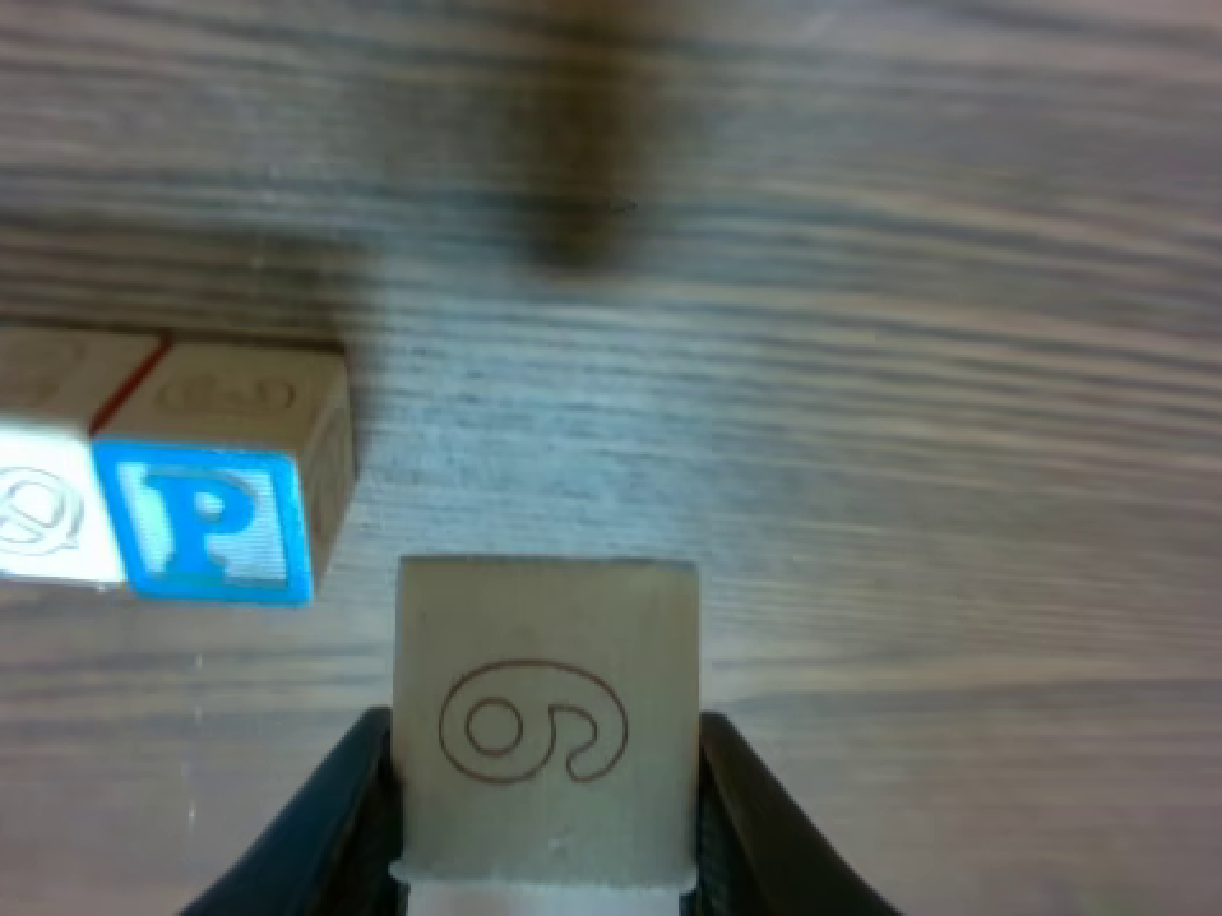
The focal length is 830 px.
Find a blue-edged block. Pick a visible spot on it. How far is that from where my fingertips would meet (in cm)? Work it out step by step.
Where the fingertips would meet: pixel (539, 759), depth ~ 9.5 cm
Blue-edged block: pixel (205, 501), depth ~ 11.9 cm
Forward = object depth - fingertip depth = 11.9 - 9.5 = 2.4 cm
Right of the fingertips ~ -4.8 cm
Down from the fingertips ~ -2.8 cm
Total distance = sqrt(forward**2 + right**2 + down**2) = sqrt(2.4**2 + (-4.8)**2 + (-2.8)**2) = 6.1 cm
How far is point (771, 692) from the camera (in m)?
0.183
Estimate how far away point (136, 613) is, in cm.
17.6
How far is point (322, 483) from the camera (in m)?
0.129
